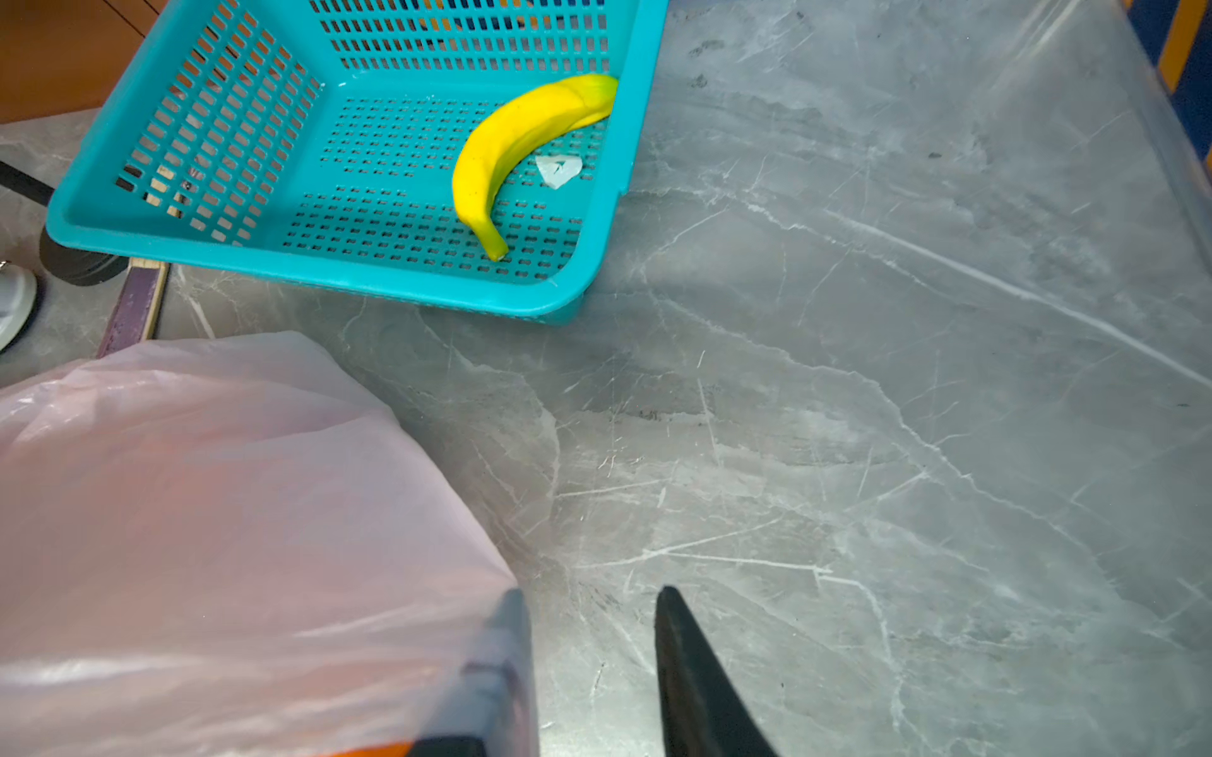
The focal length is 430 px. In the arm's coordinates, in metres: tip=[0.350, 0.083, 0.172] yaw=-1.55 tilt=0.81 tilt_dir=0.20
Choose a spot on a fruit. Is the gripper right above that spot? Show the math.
Fruit: at (570, 103)
Going straight down, the gripper lands at: (639, 555)
Gap right in the picture ≈ -0.034 m
Gap up in the picture ≈ 0.287 m
Picture right, in the arm's axes = (cos(yaw), sin(yaw)) = (cos(-1.55), sin(-1.55)) = (0.021, -1.000)
Picture up, in the arm's axes = (-sin(yaw), cos(yaw)) = (1.000, 0.021)
Move = gap right × picture right + gap up × picture up = -0.034 × (0.021, -1.000) + 0.287 × (1.000, 0.021) = (0.286, 0.040) m
Target = tip + move = (0.350, 0.083) + (0.286, 0.040) = (0.636, 0.123) m
Distance to move = √(0.286² + 0.040²) = 0.289 m
Lined up (within 0.02 m)? 0.289 ≥ 0.02, so no
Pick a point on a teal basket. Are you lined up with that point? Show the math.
Teal basket: at (288, 119)
Going straight down, the gripper lands at: (639, 555)
Gap right in the picture ≈ -0.282 m
Gap up in the picture ≈ 0.324 m
Picture right, in the arm's axes = (cos(yaw), sin(yaw)) = (cos(-1.55), sin(-1.55)) = (0.021, -1.000)
Picture up, in the arm's axes = (-sin(yaw), cos(yaw)) = (1.000, 0.021)
Move = gap right × picture right + gap up × picture up = -0.282 × (0.021, -1.000) + 0.324 × (1.000, 0.021) = (0.318, 0.289) m
Target = tip + move = (0.350, 0.083) + (0.318, 0.289) = (0.668, 0.372) m
Distance to move = √(0.318² + 0.289²) = 0.430 m
Lined up (within 0.02 m)? 0.430 ≥ 0.02, so no
